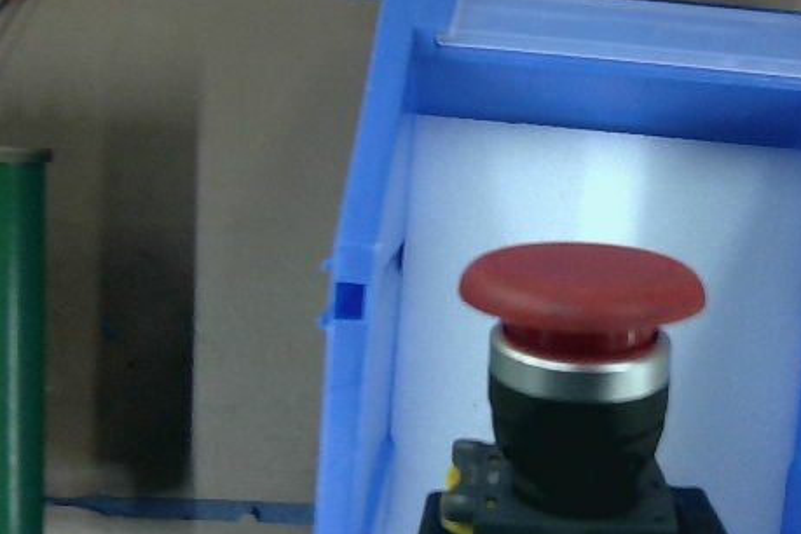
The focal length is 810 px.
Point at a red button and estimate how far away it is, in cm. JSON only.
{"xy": [564, 299], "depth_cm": 13.3}
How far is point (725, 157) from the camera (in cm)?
33.6
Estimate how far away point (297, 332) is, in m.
0.361
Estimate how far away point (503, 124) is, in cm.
32.9
